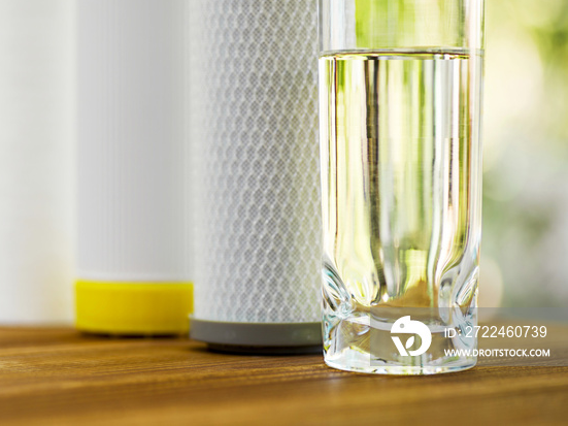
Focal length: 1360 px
**Which lies at a shorter distance from the camera: the yellow band on cartridge or the thick glass base?**
That's the thick glass base.

**how long is the thick glass base
Give it in m.**
Estimated 0.06 m.

**What's the range from the camera to the tall glass tumbler? Give it in m.**
Its depth is about 0.51 m.

**Distance, the tall glass tumbler @ <402, 162> to the yellow band on cartridge @ <133, 307>? Give it in m.**
Best guess: 0.18 m.

